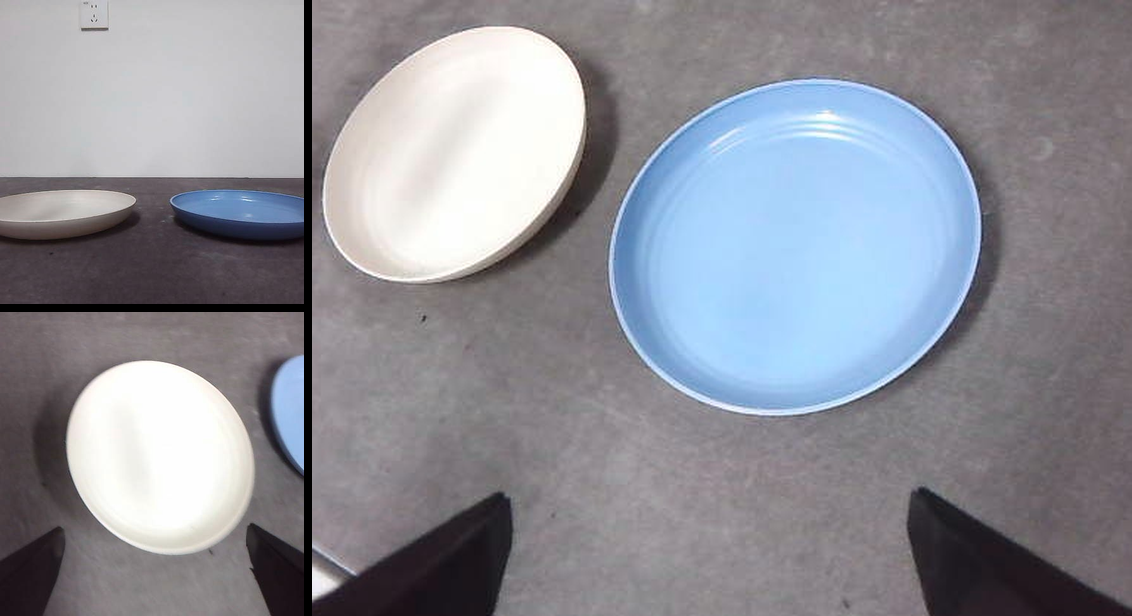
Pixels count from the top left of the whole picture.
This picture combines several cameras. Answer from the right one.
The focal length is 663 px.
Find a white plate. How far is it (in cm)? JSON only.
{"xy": [457, 146], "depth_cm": 47.4}
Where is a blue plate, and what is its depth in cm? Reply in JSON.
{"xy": [794, 242], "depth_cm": 37.8}
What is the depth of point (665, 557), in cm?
34.1
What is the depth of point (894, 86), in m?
0.402
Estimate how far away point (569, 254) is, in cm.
42.3
